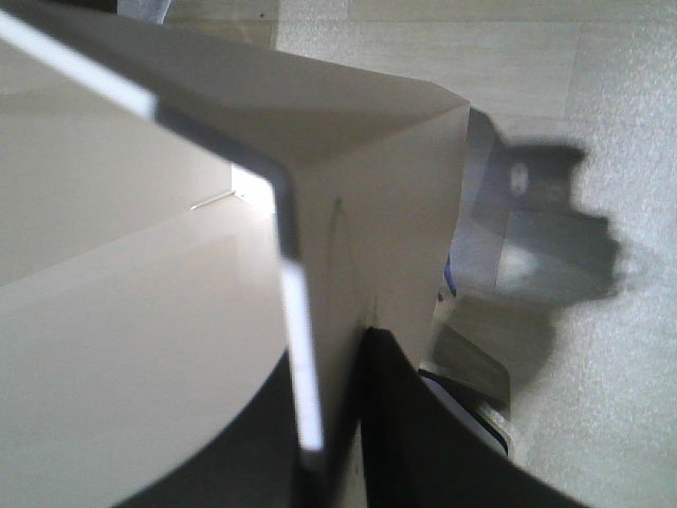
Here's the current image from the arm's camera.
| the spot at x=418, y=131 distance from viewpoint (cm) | 18 |
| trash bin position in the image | x=138, y=316 |
